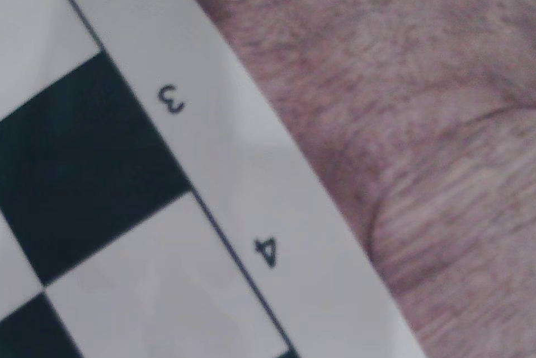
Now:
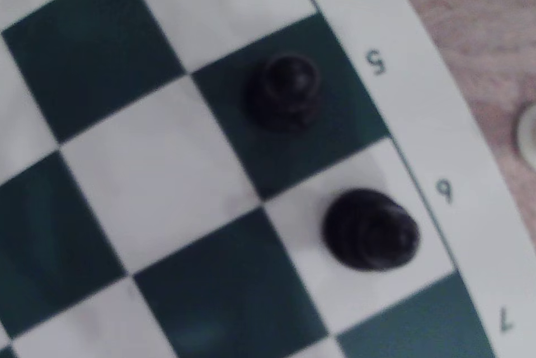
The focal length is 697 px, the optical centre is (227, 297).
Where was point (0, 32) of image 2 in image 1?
out of view
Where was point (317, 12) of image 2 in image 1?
[287, 351]
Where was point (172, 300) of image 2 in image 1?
out of view
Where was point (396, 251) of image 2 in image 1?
out of view
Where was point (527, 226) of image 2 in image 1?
out of view
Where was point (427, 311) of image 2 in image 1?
out of view
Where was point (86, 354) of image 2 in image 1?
out of view
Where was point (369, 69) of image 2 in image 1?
out of view
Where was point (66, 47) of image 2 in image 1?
out of view
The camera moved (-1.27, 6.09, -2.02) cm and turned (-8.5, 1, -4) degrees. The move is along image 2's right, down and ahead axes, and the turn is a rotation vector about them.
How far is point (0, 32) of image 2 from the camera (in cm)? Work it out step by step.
Match in image 1: out of view, so can't triangulate
Depth by eye ≈ 15.6 cm
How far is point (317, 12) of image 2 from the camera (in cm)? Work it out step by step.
Match in image 1: (287, 351)
Lens distortion: too large to triangulate
Depth by eye ≈ 15.5 cm
